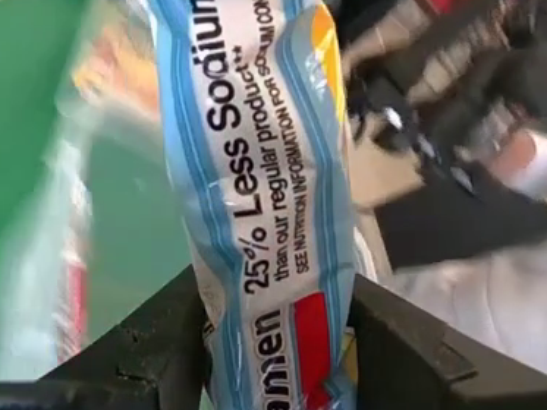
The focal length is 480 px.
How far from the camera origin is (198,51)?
6.9 cm

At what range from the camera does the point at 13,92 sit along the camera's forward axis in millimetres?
368

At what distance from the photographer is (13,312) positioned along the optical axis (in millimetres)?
294

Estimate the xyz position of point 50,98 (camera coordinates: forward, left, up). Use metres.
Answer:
(0.395, 0.195, 0.093)

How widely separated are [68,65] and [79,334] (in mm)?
253

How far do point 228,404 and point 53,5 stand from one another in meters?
0.482

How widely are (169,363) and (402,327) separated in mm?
36

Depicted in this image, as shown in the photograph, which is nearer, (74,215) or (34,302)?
(34,302)

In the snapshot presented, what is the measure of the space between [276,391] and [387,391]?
1.8 centimetres

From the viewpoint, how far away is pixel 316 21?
73 mm

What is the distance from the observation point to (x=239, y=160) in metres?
0.070

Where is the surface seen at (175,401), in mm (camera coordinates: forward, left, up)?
(70, 15, -29)

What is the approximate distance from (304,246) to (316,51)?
2.9cm

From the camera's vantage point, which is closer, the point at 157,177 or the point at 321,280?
the point at 321,280

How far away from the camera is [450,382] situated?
6.1cm

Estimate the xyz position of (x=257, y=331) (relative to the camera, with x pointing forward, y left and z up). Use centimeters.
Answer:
(7.5, 0.3, -2.0)

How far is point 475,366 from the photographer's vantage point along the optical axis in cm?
6.4

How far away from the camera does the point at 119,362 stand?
0.201 feet

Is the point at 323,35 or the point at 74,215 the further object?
the point at 74,215

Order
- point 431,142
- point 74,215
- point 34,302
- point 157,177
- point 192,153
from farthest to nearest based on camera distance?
point 431,142 → point 157,177 → point 74,215 → point 34,302 → point 192,153

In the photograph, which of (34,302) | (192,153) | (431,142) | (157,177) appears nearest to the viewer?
(192,153)

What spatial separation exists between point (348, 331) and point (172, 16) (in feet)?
0.204

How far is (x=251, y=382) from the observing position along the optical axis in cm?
7.6
